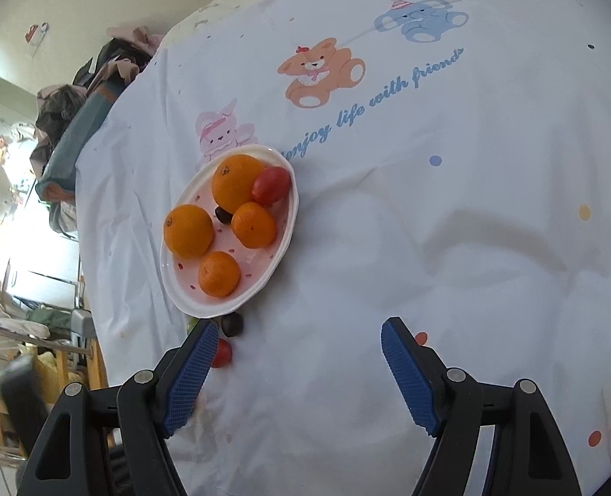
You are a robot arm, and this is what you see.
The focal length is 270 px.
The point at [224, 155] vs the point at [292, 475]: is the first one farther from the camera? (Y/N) Y.
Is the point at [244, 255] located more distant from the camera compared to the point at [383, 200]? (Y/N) Y.
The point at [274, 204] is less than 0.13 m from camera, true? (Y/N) N.
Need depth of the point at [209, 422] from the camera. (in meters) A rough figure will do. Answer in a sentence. Its depth is about 0.22 m.
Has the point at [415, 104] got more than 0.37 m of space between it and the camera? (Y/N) N.
